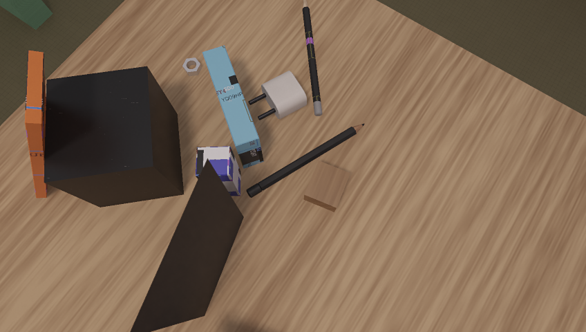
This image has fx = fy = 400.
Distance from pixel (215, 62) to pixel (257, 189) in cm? about 12.0 cm
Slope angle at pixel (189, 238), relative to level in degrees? about 90°
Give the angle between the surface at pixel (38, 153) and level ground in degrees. about 90°
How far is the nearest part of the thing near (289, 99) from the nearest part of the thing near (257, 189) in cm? about 4.3 cm
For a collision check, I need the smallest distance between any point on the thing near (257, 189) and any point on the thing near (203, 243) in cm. about 1.9 cm
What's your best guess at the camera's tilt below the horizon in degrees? about 73°
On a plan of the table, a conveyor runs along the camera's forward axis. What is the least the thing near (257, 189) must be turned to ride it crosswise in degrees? about 32°
